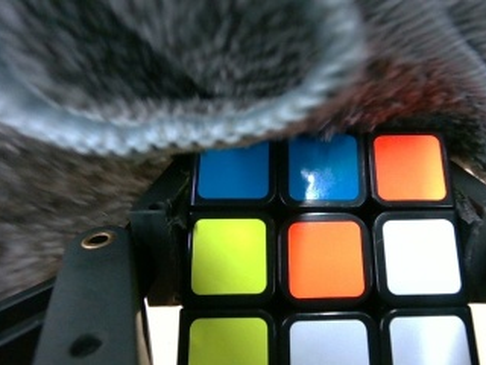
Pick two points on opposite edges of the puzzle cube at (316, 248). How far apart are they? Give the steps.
Actual span ≈ 6.5 cm
Edges: (181, 250), (459, 246)
Apparent span = √((459 − 181)² + (250 − 246)²) = 278 px
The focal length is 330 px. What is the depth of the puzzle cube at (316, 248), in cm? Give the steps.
Depth = focal length × actual span ÷ apparent span = 330 × 6.5 ÷ 278 = 7.7 cm
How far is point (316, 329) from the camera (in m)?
0.072
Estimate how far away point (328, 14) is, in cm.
6.4
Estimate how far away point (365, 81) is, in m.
0.075
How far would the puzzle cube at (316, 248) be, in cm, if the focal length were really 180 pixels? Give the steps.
Depth = focal length × actual span ÷ apparent span = 180 × 6.5 ÷ 278 = 4.2 cm
